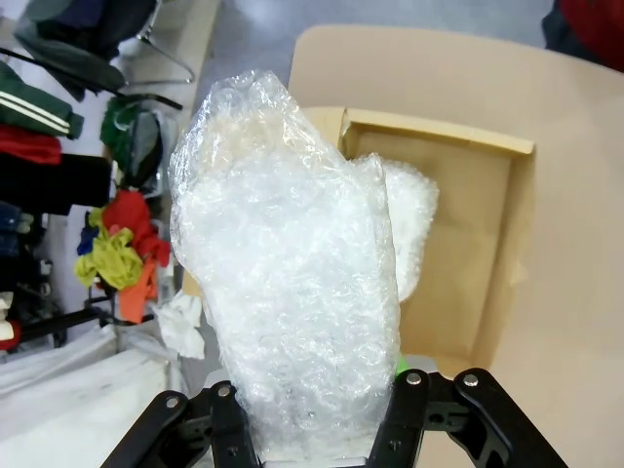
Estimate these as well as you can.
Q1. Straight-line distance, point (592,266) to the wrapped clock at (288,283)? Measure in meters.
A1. 0.411 m

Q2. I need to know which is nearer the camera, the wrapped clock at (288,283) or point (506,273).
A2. the wrapped clock at (288,283)

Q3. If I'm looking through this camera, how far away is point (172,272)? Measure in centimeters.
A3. 140.4 cm

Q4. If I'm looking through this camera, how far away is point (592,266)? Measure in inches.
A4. 13.0 in

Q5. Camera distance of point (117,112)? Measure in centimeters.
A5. 133.8 cm

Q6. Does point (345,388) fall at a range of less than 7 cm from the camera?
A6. no

